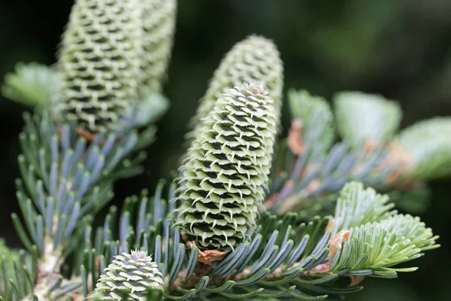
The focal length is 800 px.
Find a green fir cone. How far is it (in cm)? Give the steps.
Location: (228, 169)
Endpoints: (205, 247), (253, 85)
Size in the image = √((253 - 205)² + (247 - 85)²) = 169 px
Physical size ≈ 6.2 cm
Distance from the camera = focal length · physical size / size in the image = 800 · 6.2 / 169 = 29.3 cm
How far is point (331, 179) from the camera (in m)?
0.38
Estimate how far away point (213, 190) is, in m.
0.29
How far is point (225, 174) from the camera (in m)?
0.29
